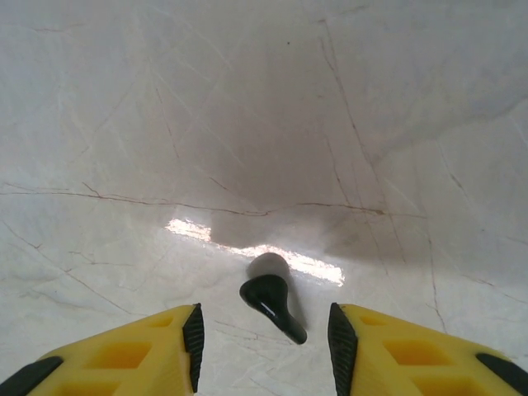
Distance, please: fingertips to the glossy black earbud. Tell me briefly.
0.7 inches from the fingertips.
